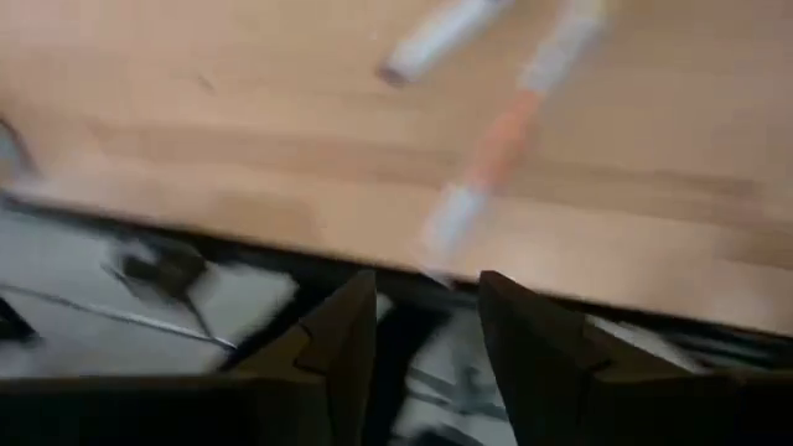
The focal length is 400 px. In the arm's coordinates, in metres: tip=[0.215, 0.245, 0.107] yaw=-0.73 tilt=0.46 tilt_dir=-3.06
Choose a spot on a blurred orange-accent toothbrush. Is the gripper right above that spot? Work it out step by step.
Blurred orange-accent toothbrush: at (502, 143)
Spot straight below the gripper: (495, 112)
Error right in the picture ≈ 0.006 m
Error up in the picture ≈ -0.015 m
Picture right, in the arm's axes = (cos(yaw), sin(yaw)) = (cos(-0.73), sin(-0.73)) = (0.745, -0.667)
Picture up, in the arm's axes = (-sin(yaw), cos(yaw)) = (0.667, 0.745)
Move = error right × picture right + error up × picture up = 0.006 × (0.745, -0.667) + (-0.015) × (0.667, 0.745) = (-0.006, -0.015) m
Goal = tip + move = (0.215, 0.245) + (-0.006, -0.015) = (0.209, 0.230) m
Length of the move = √((-0.006)² + (-0.015)²) = 0.016 m
Lined up (within 0.02 m)? 0.016 < 0.02, so yes
